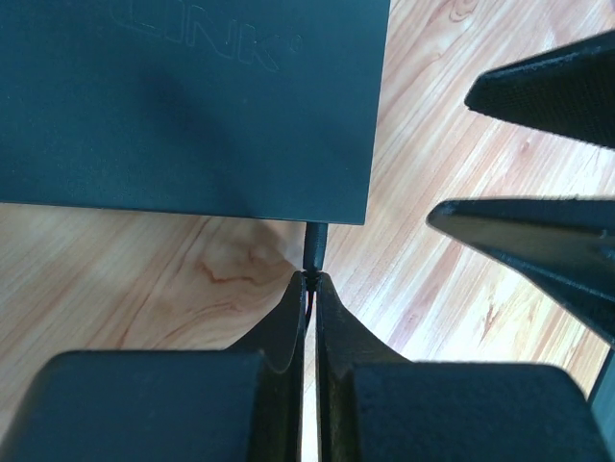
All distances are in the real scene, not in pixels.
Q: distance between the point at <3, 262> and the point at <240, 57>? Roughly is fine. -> 9cm.
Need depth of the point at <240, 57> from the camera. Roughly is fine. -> 10cm.
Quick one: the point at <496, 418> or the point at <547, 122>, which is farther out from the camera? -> The point at <547, 122>.
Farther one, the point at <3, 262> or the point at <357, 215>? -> The point at <357, 215>.
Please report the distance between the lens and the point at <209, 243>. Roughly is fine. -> 13cm.
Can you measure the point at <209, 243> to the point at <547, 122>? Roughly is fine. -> 11cm.
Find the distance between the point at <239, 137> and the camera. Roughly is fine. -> 11cm.
